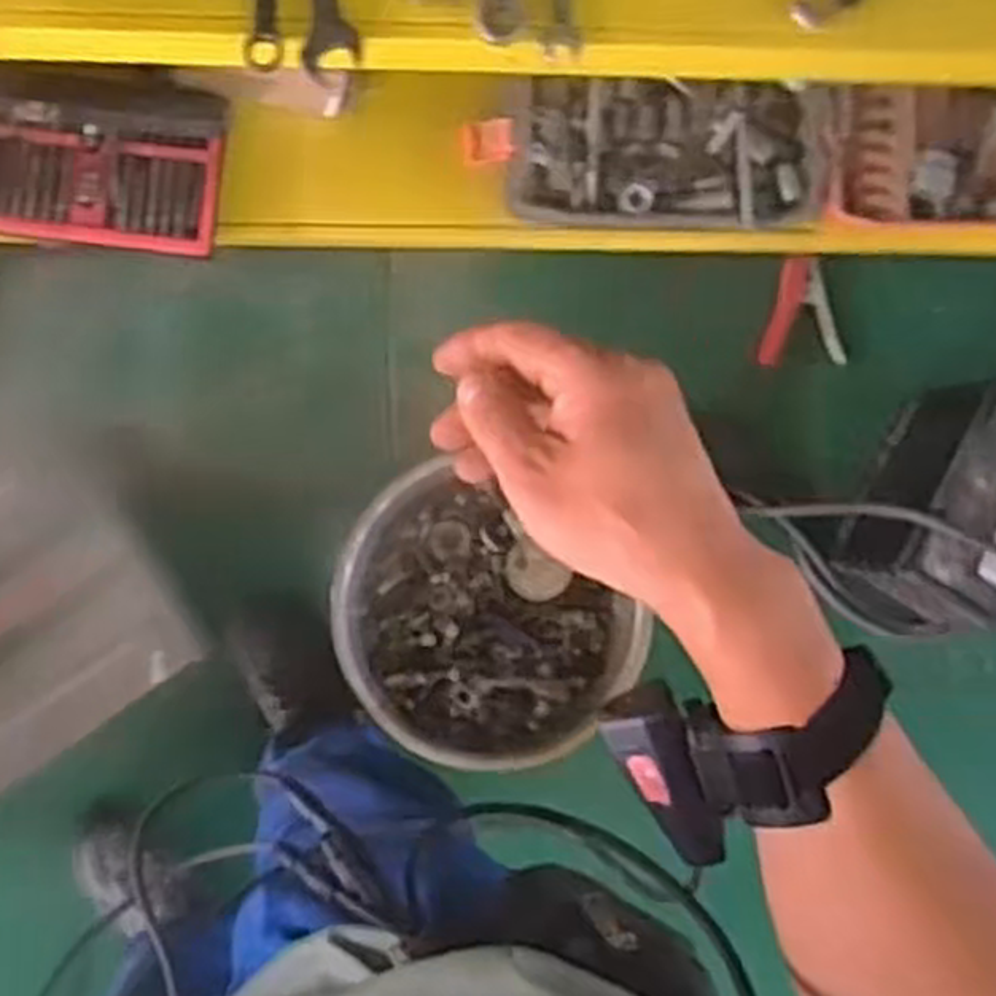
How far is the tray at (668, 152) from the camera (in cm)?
120.9
